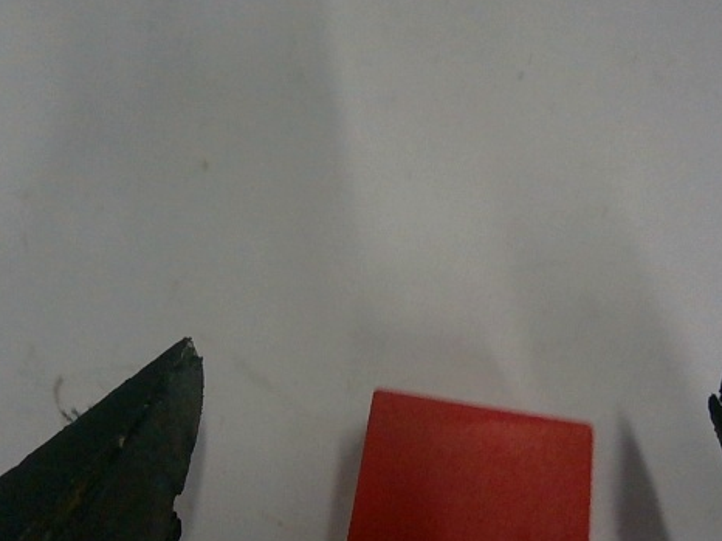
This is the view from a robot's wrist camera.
In the wrist camera's image, what's the vertical gap between the magnetic block and the gripper's pointing direction?
-> 0.3 centimetres down
